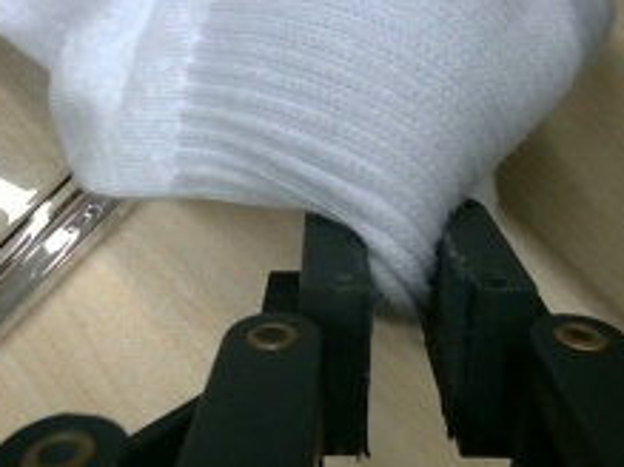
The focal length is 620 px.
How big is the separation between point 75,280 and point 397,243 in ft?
0.30

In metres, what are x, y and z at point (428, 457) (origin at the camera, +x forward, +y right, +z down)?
(0.133, 0.025, 0.048)

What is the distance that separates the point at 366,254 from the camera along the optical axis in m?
0.08

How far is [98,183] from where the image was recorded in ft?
0.31

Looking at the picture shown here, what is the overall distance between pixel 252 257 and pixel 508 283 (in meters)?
0.08

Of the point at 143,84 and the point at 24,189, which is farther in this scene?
the point at 24,189

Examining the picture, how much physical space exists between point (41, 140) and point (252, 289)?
0.208 ft

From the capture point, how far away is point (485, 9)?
7.9 cm

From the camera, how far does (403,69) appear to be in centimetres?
7.8

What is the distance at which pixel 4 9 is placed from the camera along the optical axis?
0.11m

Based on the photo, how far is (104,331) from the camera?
0.473 feet

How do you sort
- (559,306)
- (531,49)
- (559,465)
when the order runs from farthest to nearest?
(559,306) → (531,49) → (559,465)

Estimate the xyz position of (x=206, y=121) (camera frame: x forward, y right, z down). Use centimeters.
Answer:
(8.2, -1.4, -1.5)

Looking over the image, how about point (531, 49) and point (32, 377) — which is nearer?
point (531, 49)

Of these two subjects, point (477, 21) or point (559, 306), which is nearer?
point (477, 21)

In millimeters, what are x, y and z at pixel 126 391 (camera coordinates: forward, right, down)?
(142, -41, 35)

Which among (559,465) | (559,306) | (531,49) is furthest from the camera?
(559,306)

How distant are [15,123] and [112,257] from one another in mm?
42

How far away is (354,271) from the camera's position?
7.5 centimetres

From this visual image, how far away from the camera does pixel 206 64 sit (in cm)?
8.1

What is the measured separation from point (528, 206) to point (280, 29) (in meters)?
0.08

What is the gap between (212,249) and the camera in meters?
0.14
